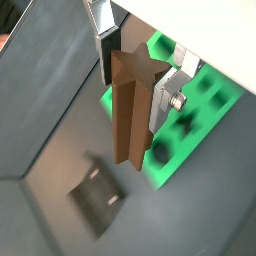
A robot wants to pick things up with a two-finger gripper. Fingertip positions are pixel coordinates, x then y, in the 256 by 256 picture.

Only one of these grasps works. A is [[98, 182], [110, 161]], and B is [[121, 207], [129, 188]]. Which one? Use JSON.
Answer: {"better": "A", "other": "off_balance"}

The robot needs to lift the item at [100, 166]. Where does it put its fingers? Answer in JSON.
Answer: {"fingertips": [[103, 183], [111, 170]]}

